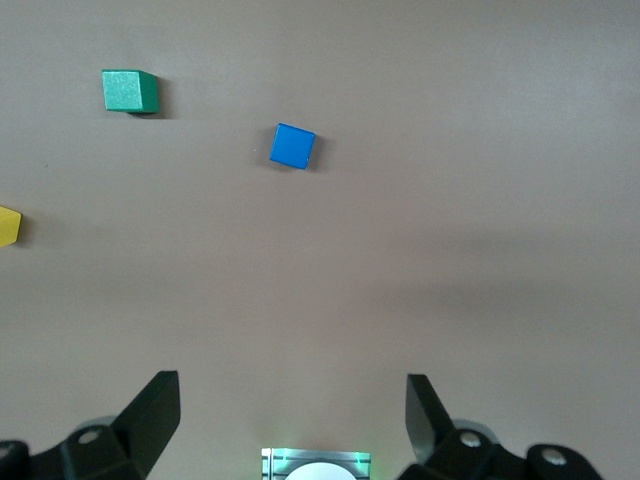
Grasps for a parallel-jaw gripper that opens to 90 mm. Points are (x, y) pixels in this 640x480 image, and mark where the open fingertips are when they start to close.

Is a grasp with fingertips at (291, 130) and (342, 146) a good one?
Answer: No

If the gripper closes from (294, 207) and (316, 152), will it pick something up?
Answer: No

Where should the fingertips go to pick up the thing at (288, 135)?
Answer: [[268, 139], [318, 154]]

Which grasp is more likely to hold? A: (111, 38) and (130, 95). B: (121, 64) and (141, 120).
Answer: B

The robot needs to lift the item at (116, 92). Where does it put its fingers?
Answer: [[127, 61], [139, 123]]

